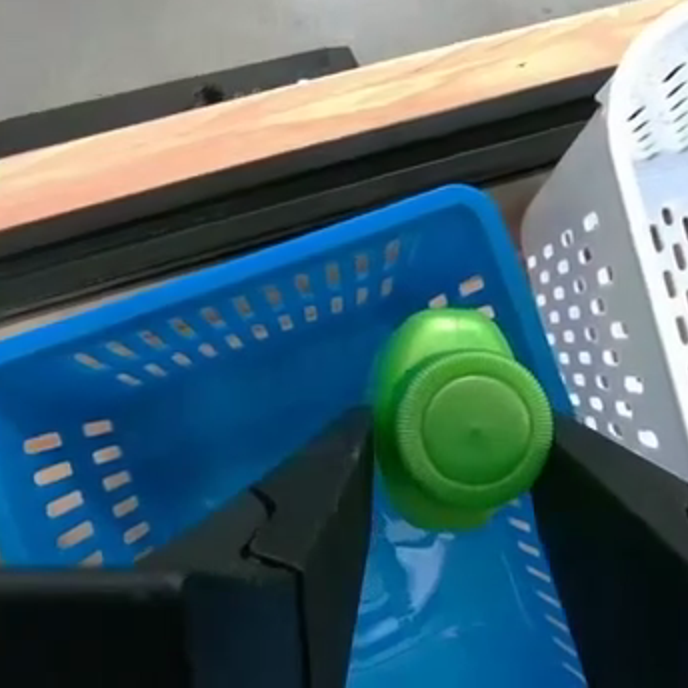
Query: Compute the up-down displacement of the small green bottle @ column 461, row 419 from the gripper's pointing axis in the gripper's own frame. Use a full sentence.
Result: The up/down move of the end effector in its own frame that lines it up with the small green bottle @ column 461, row 419 is 0.014 metres up.
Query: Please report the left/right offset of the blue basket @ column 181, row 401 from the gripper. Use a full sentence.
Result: For the fingers to line up with the blue basket @ column 181, row 401, the hand should shift 0.069 metres to the left.
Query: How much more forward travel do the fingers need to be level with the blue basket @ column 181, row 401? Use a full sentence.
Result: Looking down the gripper's axis, the fingertips are behind the blue basket @ column 181, row 401 by 0.065 metres.
